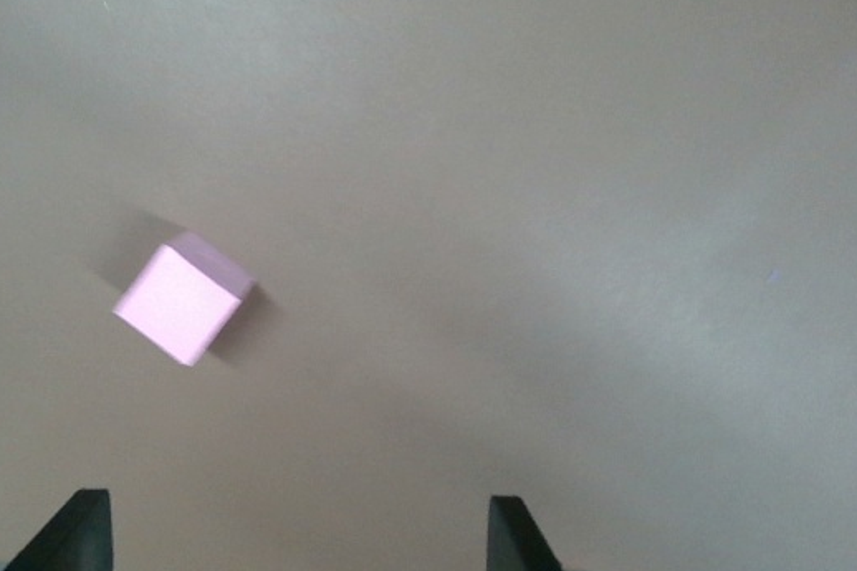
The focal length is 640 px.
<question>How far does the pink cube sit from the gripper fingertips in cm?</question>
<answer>Measured from the fingertips, the pink cube is 28.7cm away.</answer>
